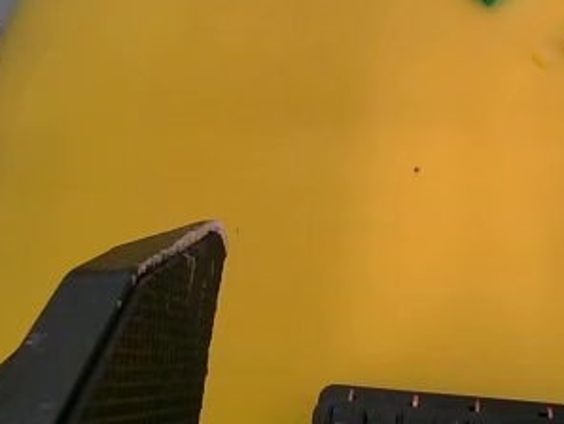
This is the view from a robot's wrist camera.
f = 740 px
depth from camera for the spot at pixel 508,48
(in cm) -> 23.7 cm
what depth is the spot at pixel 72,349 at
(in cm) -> 6.9 cm
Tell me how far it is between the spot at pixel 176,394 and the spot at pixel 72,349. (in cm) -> 2.1 cm
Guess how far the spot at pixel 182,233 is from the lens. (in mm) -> 97 mm
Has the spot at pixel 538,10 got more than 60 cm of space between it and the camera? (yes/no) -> no
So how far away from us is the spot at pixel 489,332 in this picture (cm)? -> 19.0 cm
